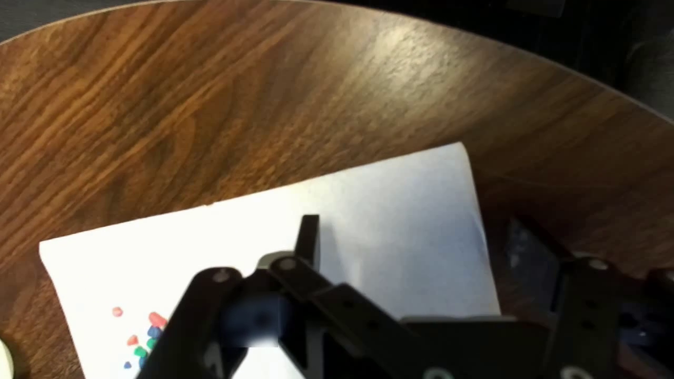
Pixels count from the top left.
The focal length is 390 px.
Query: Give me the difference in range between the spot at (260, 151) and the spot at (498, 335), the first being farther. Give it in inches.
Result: 3.5 inches
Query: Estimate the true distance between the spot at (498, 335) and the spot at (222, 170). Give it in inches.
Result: 5.5 inches
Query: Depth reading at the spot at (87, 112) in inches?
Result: 7.7 inches
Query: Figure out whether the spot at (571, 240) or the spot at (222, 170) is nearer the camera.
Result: the spot at (571, 240)
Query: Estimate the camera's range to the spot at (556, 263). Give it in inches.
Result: 4.9 inches
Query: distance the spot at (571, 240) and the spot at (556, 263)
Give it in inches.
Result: 1.6 inches
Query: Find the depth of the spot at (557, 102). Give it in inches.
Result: 5.9 inches
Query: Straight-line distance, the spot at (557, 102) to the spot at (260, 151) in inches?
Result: 5.0 inches
